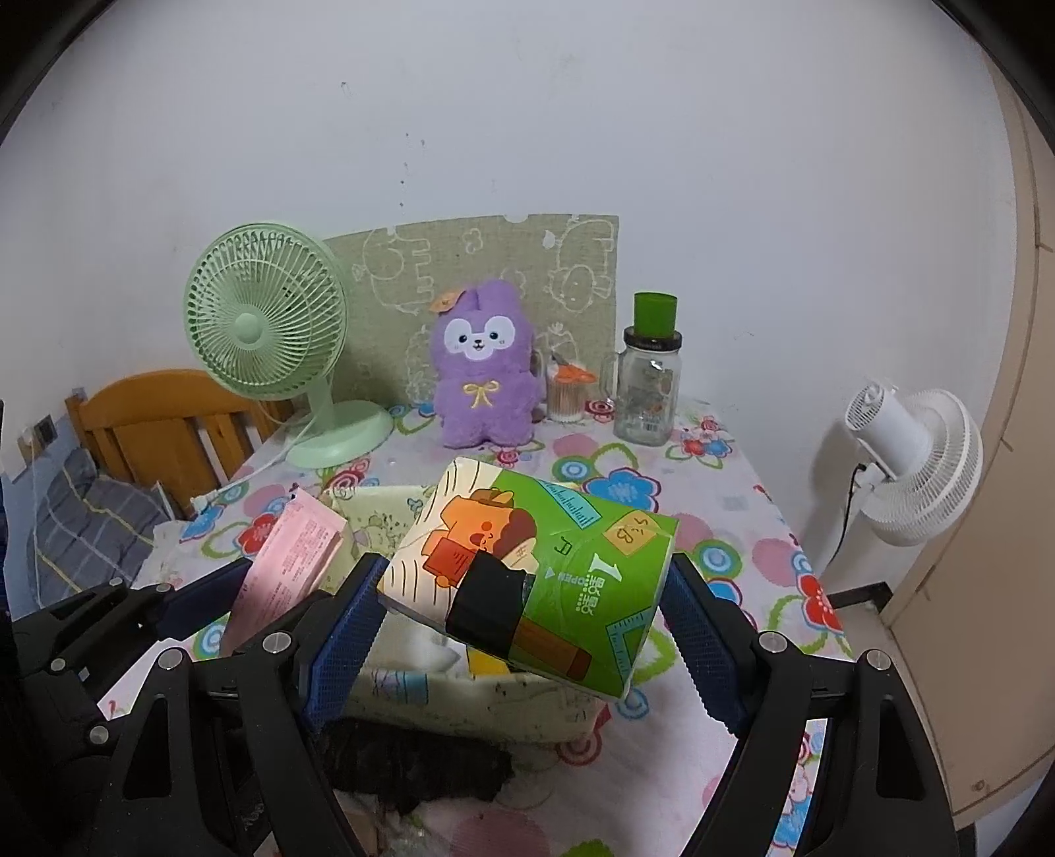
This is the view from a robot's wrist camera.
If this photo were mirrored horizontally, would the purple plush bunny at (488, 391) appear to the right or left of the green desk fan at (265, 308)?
left
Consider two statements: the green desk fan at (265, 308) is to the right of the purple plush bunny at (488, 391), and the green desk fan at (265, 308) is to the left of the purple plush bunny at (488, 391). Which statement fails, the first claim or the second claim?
the first claim
